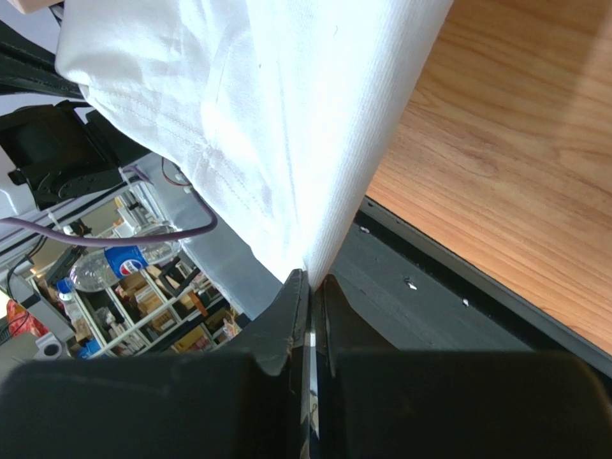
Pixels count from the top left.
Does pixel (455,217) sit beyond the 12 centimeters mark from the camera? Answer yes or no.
yes
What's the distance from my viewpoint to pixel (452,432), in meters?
0.030
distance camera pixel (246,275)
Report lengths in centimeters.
59.2
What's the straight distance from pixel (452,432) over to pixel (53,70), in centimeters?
23.6
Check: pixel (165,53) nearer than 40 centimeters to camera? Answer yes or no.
yes
